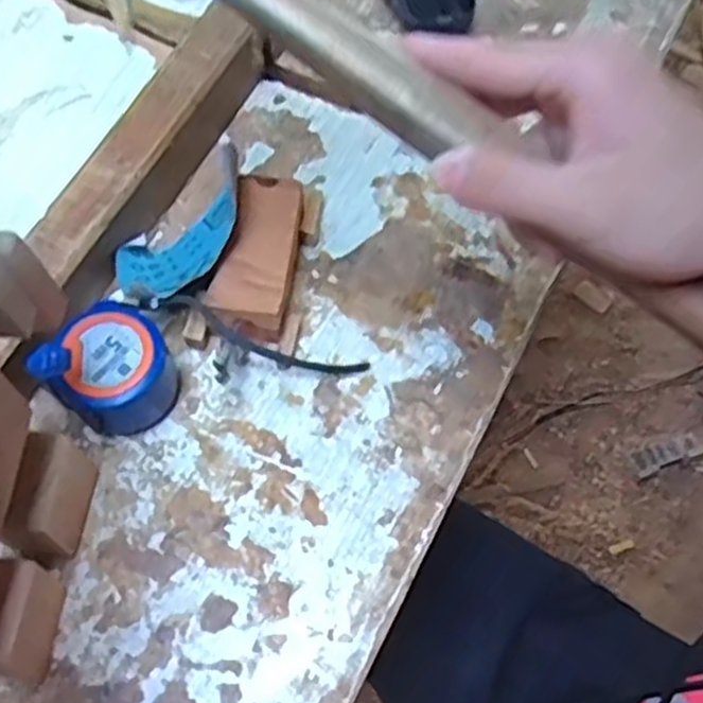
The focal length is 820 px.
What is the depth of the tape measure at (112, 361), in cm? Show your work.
Endpoints: (66, 324), (162, 420)
Real size ≈ 7.3 cm
Apparent size = √((162 - 66)² + (420 - 324)²) = 136 px
Distance = focal length × real size / apparent size = 820 × 7.3 / 136 = 44.0 cm
